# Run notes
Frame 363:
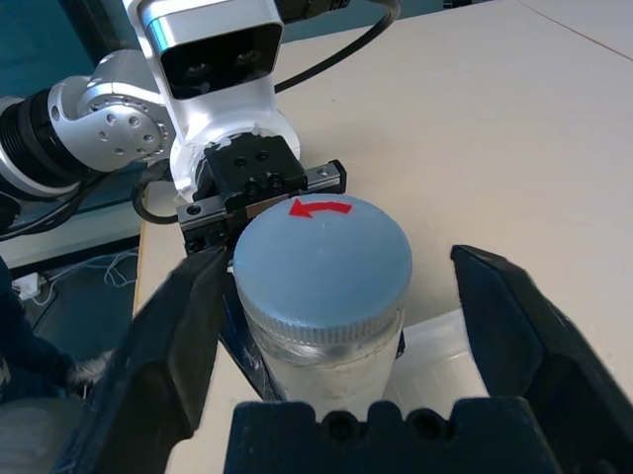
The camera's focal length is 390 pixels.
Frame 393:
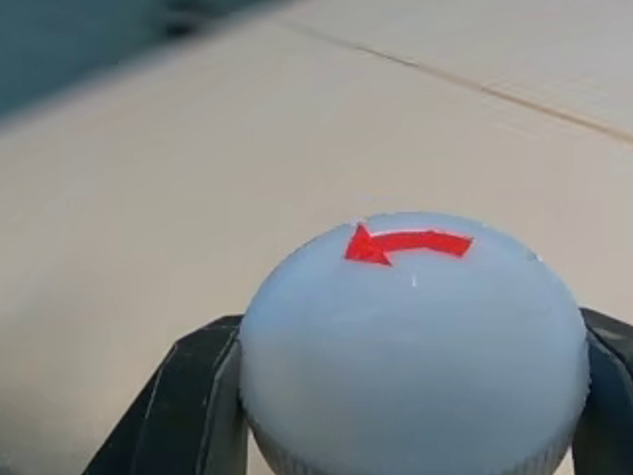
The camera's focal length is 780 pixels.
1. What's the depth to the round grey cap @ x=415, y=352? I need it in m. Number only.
0.108
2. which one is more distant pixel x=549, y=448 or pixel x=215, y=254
pixel x=215, y=254
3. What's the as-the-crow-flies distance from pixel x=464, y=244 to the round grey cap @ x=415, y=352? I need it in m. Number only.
0.022
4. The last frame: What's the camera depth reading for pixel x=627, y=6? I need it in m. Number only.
0.678
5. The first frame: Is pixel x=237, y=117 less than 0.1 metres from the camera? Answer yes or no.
no
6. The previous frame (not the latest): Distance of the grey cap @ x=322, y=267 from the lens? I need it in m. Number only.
0.109
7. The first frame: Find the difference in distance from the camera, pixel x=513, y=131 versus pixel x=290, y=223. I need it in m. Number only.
0.295
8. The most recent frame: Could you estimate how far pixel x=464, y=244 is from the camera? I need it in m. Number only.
0.121
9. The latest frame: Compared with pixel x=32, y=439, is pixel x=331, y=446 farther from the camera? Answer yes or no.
no
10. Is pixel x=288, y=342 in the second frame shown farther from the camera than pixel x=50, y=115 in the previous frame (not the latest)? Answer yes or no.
no
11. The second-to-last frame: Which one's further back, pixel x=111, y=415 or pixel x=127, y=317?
pixel x=127, y=317
